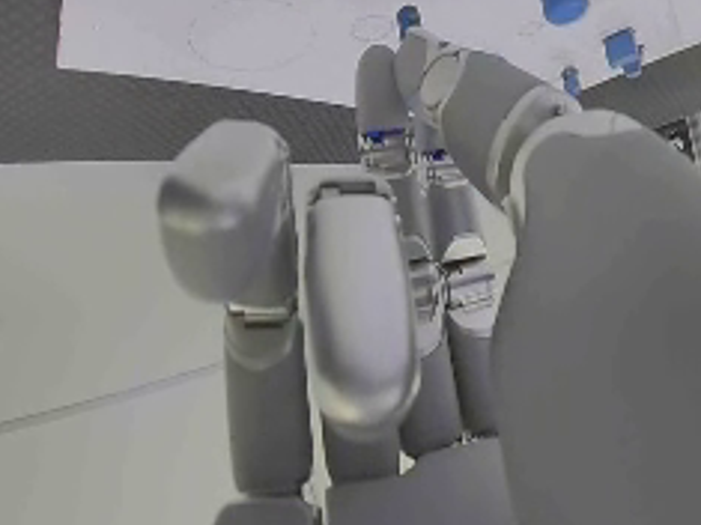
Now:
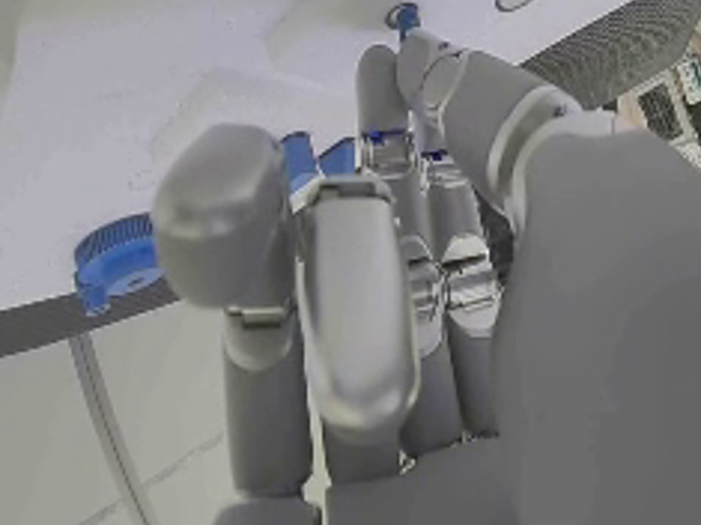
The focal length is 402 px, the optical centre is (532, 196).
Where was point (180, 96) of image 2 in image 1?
out of view
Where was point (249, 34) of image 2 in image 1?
out of view
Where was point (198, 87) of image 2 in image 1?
out of view
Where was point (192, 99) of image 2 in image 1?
out of view
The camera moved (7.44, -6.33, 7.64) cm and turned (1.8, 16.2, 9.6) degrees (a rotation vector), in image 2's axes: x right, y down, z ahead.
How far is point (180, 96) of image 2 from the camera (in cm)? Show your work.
In image 1: out of view, so can't triangulate
Depth by eye ≈ 9.7 cm
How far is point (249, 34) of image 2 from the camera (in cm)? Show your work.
In image 1: out of view, so can't triangulate
Depth by eye ≈ 9.6 cm
